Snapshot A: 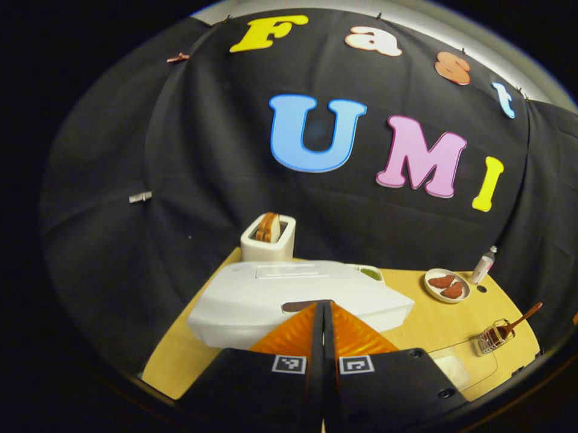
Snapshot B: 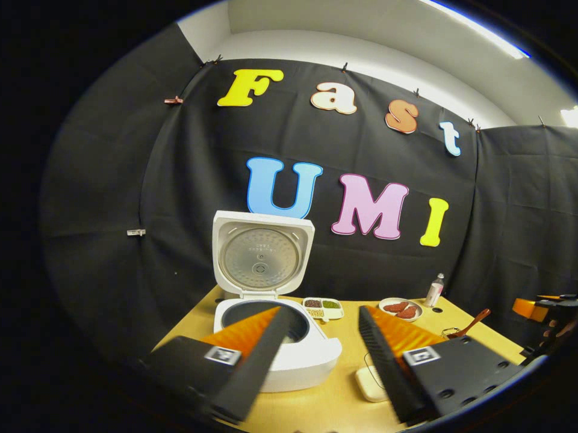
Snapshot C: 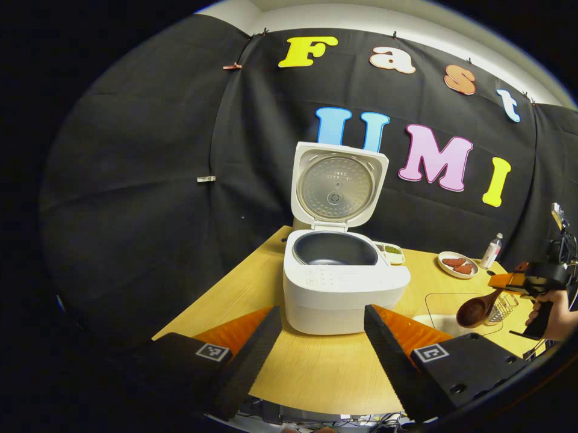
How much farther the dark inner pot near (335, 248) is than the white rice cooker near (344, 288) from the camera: 259mm.
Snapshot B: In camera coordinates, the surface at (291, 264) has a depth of 498mm.
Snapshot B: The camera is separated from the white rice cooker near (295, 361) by 221mm.
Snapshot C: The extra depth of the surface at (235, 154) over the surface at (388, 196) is 130mm.
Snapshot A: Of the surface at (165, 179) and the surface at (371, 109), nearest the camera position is the surface at (371, 109).
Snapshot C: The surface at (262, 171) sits 899mm from the camera.
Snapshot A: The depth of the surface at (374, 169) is 589mm.
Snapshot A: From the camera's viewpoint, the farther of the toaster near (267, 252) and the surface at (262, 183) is the surface at (262, 183).
